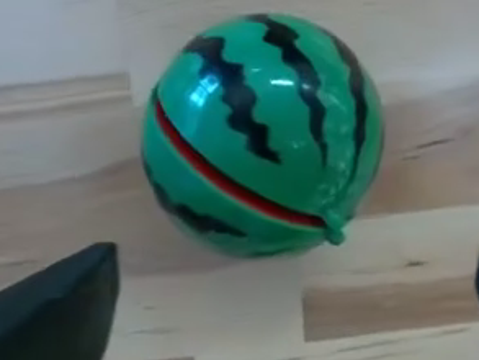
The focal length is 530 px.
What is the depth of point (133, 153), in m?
0.174
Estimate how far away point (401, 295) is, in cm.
19.2
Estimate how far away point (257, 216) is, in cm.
12.6
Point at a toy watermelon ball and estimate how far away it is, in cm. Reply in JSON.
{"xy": [264, 138], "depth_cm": 12.0}
